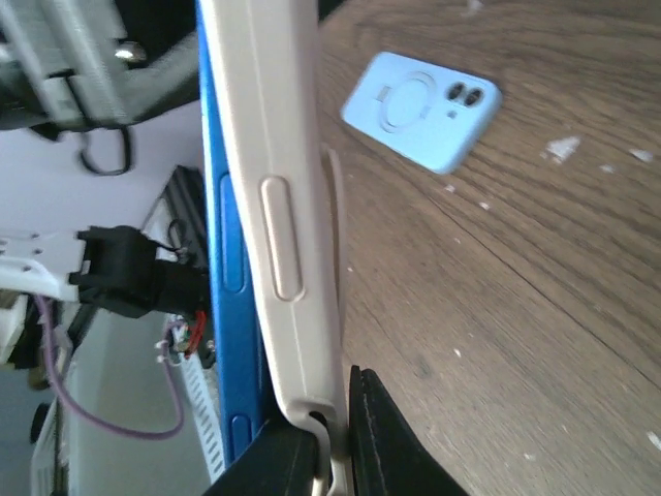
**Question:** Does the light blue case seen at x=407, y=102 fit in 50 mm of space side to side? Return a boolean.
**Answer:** false

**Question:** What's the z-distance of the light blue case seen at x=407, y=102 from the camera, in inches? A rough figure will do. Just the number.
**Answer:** 14

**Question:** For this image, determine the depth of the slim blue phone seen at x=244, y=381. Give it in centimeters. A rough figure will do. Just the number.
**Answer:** 7

